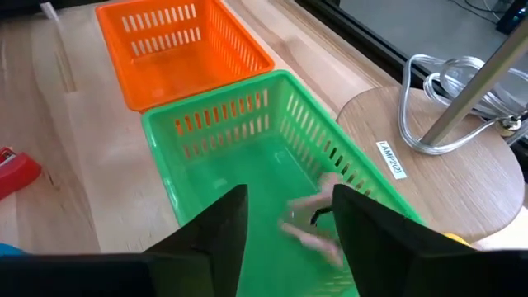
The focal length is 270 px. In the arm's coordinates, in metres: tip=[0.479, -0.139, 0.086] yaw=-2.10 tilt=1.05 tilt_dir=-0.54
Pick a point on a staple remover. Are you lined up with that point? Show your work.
Staple remover: at (313, 224)
Spot straight below the gripper: (283, 260)
Gap right in the image: about 0.020 m
Gap up in the image: about 0.022 m
Image right, in the arm's axes = (cos(yaw), sin(yaw)) = (cos(-2.10), sin(-2.10)) = (-0.505, -0.863)
Image up, in the arm's axes = (-sin(yaw), cos(yaw)) = (0.863, -0.505)
Move = gap right * image right + gap up * image up = 0.020 * (-0.505, -0.863) + 0.022 * (0.863, -0.505) = (0.009, -0.028) m
Goal = tip + move = (0.479, -0.139) + (0.009, -0.028) = (0.488, -0.167) m
Length of the move = sqrt(0.009^2 + (-0.028)^2) = 0.029 m
Lined up (within 0.02 m)? 0.029 >= 0.02, so no
